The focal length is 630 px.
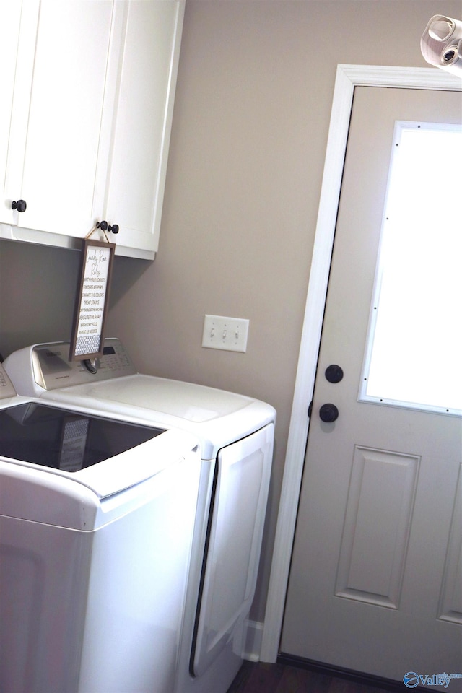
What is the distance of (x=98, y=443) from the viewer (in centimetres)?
143

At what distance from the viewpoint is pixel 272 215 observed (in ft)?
7.30

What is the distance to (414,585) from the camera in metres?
2.16

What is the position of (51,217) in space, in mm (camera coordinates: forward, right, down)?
(1611, -459, -330)

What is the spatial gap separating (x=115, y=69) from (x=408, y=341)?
1.27 m

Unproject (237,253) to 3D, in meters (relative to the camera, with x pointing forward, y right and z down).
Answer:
(2.27, 0.02, -0.34)

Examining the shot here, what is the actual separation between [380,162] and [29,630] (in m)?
1.74

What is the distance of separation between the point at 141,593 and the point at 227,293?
3.98 feet

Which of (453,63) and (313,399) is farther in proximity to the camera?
(313,399)

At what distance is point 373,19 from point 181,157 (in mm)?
793

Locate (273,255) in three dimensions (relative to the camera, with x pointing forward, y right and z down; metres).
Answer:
(2.23, 0.15, -0.32)

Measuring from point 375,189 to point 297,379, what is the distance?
701 millimetres

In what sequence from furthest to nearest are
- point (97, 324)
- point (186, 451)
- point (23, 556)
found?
point (97, 324) > point (186, 451) > point (23, 556)

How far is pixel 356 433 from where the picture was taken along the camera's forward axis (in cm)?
220

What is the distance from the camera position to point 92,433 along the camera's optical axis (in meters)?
1.51

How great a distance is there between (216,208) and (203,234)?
0.11 m

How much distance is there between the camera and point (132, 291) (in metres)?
2.37

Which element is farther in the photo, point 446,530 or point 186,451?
point 446,530

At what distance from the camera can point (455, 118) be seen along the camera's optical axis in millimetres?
2049

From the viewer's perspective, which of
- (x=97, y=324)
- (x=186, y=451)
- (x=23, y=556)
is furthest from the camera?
(x=97, y=324)

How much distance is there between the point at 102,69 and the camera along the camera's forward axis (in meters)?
1.75

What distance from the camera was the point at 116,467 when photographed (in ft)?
4.06

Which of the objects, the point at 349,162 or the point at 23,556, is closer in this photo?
the point at 23,556
